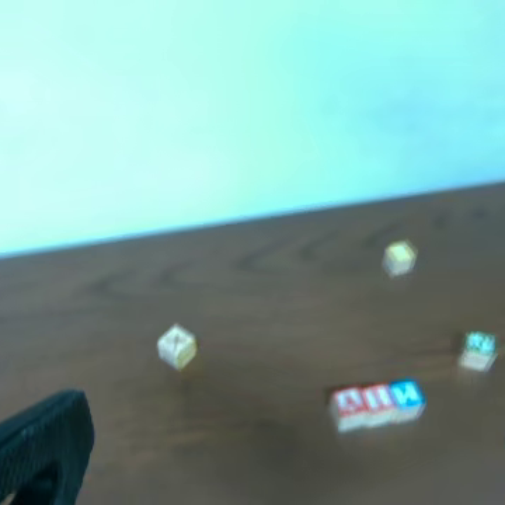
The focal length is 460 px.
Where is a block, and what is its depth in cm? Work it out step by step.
Position in the image: (176, 344)
Edges: (164, 333), (189, 359)
Span in pixels = √((189 − 164)² + (359 − 333)²) = 36 px
Real span ≈ 4.1 cm
Distance from the camera = focal length × real span / span in pixels = 460 × 4.1 / 36 = 52.4 cm
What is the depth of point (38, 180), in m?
0.609
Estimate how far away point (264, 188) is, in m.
0.724
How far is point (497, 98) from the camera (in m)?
0.750
